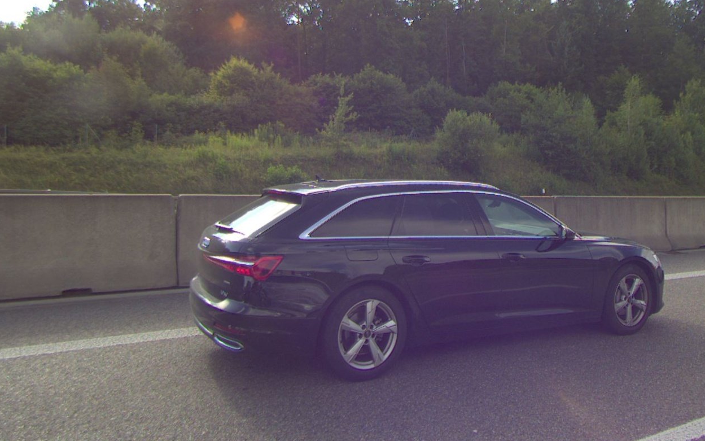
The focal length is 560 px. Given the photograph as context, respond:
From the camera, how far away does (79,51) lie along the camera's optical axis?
52.9 meters

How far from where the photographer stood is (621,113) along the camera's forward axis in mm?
45479

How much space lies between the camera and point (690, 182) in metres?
47.1

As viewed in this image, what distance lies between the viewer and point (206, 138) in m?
33.2

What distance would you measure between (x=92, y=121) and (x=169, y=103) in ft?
16.4

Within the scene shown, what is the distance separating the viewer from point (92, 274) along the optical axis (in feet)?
23.2

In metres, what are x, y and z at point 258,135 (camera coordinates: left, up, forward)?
(6.12, 5.39, 36.64)

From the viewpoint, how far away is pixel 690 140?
165 ft

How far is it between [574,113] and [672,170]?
35.3 feet

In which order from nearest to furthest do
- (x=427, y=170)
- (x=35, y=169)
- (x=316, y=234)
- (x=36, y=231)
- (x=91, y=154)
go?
(x=316, y=234) < (x=36, y=231) < (x=35, y=169) < (x=91, y=154) < (x=427, y=170)

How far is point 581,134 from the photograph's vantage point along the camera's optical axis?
143 feet

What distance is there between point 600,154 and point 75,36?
4880cm

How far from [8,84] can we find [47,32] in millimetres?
21697

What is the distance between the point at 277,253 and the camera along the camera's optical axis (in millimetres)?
3965

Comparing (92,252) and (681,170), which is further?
(681,170)

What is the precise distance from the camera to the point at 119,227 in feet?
23.8

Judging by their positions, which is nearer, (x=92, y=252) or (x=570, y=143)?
(x=92, y=252)

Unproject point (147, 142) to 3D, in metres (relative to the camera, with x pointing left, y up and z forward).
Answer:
(11.98, 4.44, 33.23)

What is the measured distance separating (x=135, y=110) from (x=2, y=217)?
3378 centimetres

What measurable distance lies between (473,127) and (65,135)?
25111 mm

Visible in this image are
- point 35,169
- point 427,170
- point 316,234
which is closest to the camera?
point 316,234

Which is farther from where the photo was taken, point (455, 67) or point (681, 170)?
point (455, 67)

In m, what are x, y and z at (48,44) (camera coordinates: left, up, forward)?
(27.09, 15.11, 50.63)
